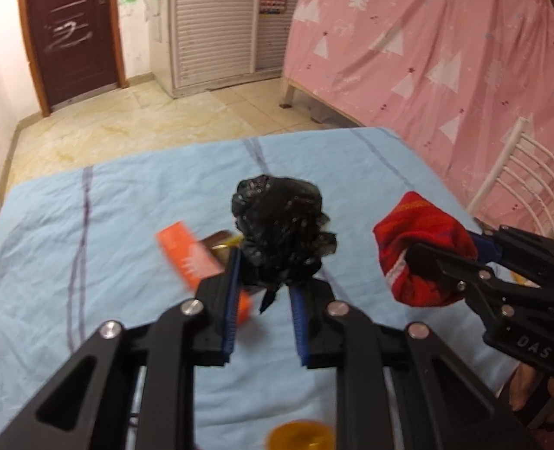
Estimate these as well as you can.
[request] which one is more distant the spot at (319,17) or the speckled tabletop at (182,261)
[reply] not found
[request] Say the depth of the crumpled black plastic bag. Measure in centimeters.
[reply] 9.9 cm
